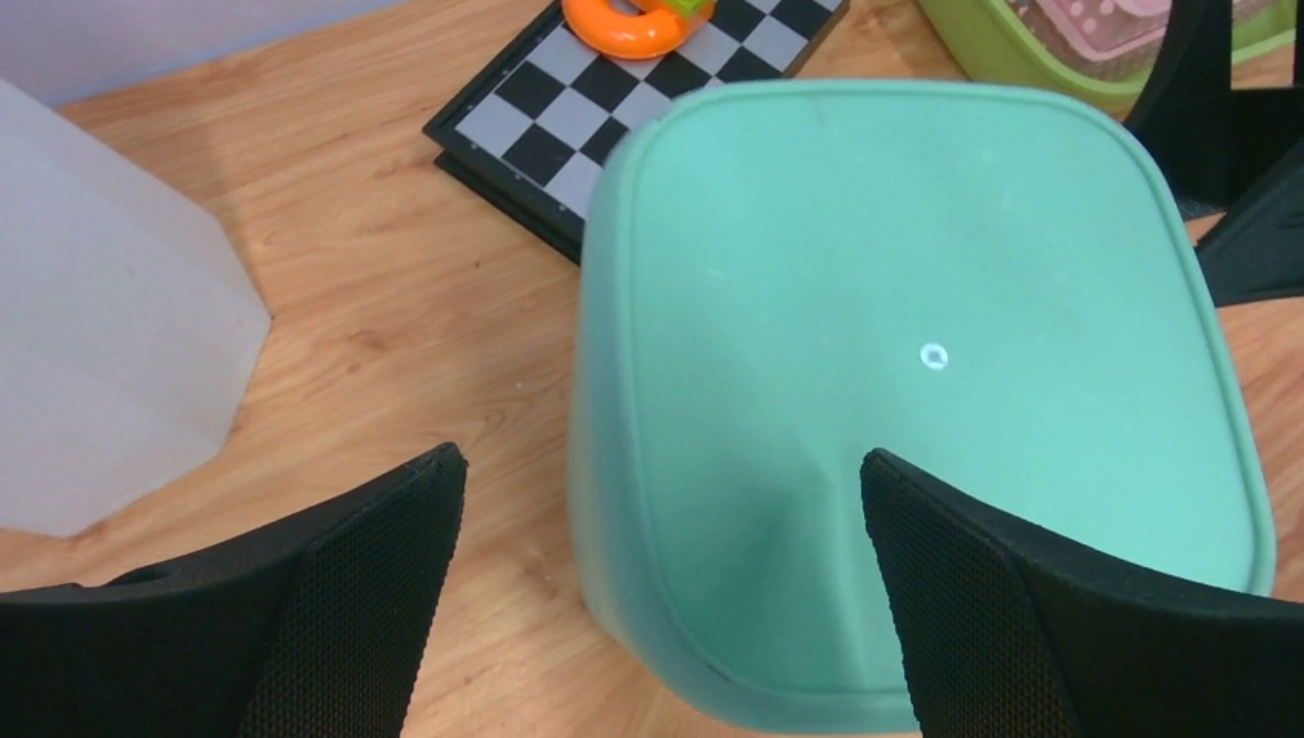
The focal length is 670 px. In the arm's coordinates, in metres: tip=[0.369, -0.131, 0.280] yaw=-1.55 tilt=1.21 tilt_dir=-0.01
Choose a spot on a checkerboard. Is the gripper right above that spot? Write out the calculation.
Checkerboard: at (528, 131)
Spot straight below the gripper: (659, 460)
Gap right in the image ≈ -0.074 m
Gap up in the image ≈ 0.257 m
Image right, in the arm's axes = (cos(yaw), sin(yaw)) = (cos(-1.55), sin(-1.55)) = (0.021, -1.000)
Image up, in the arm's axes = (-sin(yaw), cos(yaw)) = (1.000, 0.021)
Move = gap right * image right + gap up * image up = -0.074 * (0.021, -1.000) + 0.257 * (1.000, 0.021) = (0.255, 0.079) m
Target = tip + move = (0.369, -0.131) + (0.255, 0.079) = (0.624, -0.052) m
Length of the move = sqrt(0.255^2 + 0.079^2) = 0.267 m
Lined up (within 0.02 m)? 0.267 >= 0.02, so no
